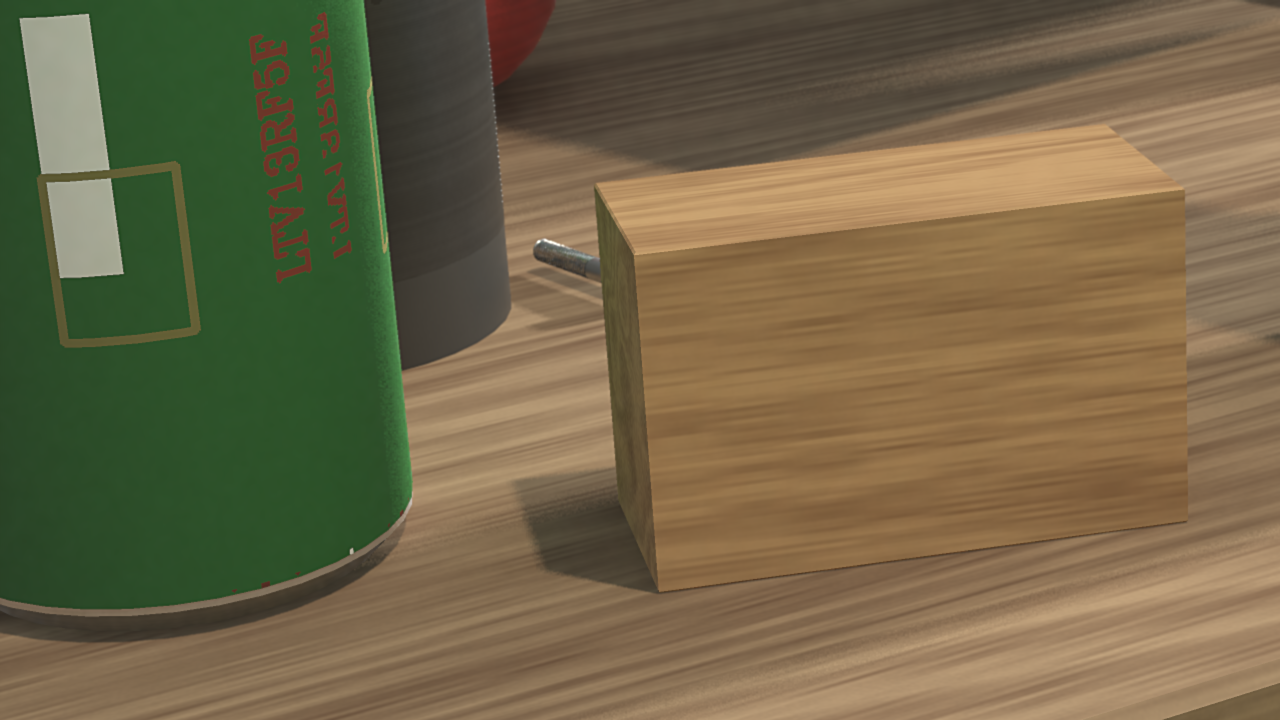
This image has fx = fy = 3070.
Question: Not the pixel distance, the real one: how far is the block at (895, 353) from the surface at (89, 251), in cm? No need to be exact.
Answer: Around 10cm, point to point.

Question: What distance separates the surface at (896, 306) from the surface at (238, 355), in cm? No need to be exact.
Answer: I get 8cm.

Question: What's the as-the-crow-flies distance from the surface at (258, 422) to the surface at (404, 658), in cm? No need to be exact.
Answer: About 4cm, straight-line.

Question: If you stretched a string from the surface at (174, 288) straight to the surface at (1191, 223), how long would it be, in cm? No need to be exact.
Answer: My estimate is 21cm.

Question: Depth of the block at (895, 353) from the viewer, in cm? No need to be exact.
Answer: 39cm or so.

Question: distance from camera to the surface at (258, 422), in cm? No need to be exact.
Answer: Somewhere near 39cm.

Question: Which is the more distant of the surface at (238, 355) and the surface at (1191, 223)?
Answer: I'd go with the surface at (1191, 223).

Question: Distance of the surface at (404, 658) from the lens, in cm? No need to be exact.
Answer: About 39cm.

